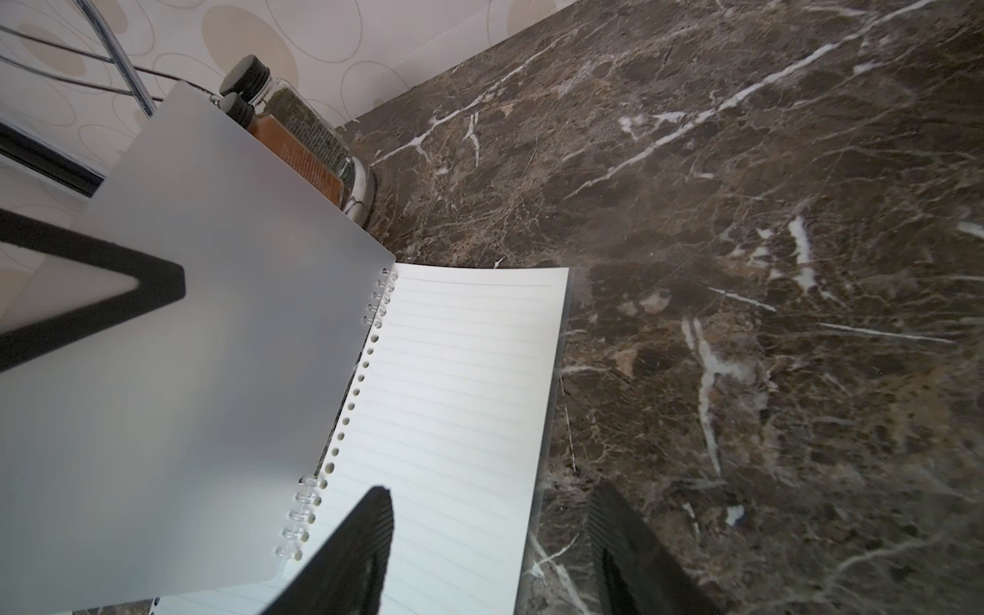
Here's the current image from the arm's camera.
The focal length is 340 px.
For the fingers to line up with the lined sheet @ x=438, y=432, the hand should shift 1.3 inches left.
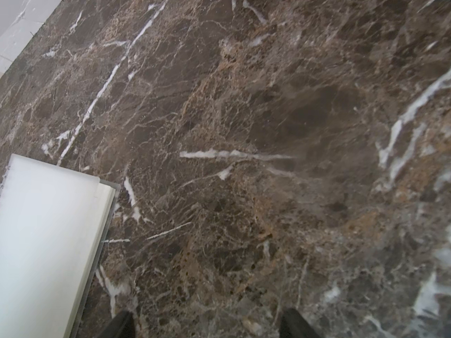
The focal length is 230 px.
For the fingers to line up with the small notebook @ x=10, y=331, the hand should shift 7.2 inches left.
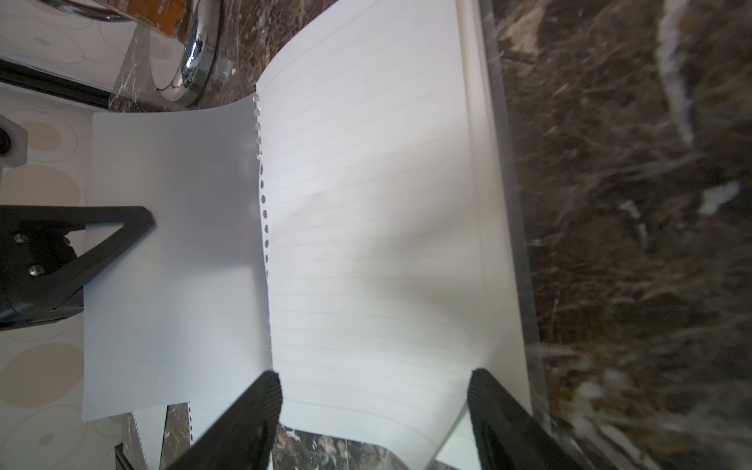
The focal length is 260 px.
For the fingers to line up with the page @ x=390, y=273, the hand should shift 0.3 inches right.
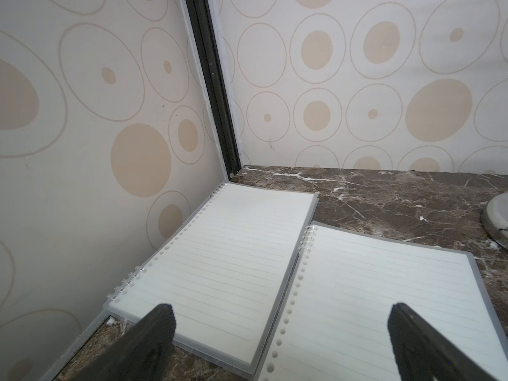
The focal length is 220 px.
For the fingers to line up with the small notebook @ x=219, y=270, the hand should shift 2.9 inches left.
